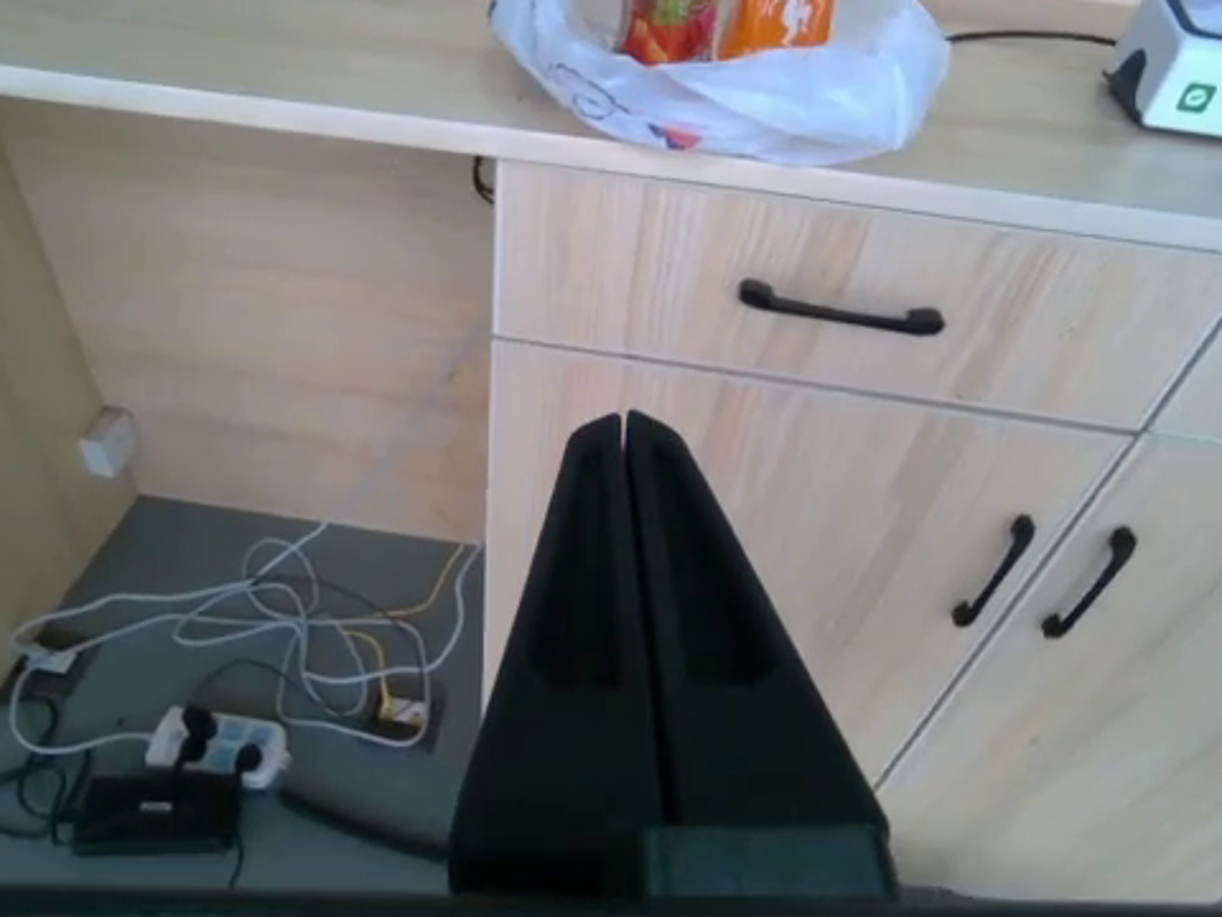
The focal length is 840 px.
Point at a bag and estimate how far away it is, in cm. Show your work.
Position in the image: (795, 105)
Endpoints: (540, 82), (938, 82)
Size in the image = 938 - 540 = 398 px
Physical size ≈ 21.1 cm
Depth = focal length · physical size / size in the image = 840 · 21.1 / 398 = 44.5 cm
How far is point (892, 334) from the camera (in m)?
0.546
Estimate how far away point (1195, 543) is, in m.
0.637
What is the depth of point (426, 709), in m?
1.238
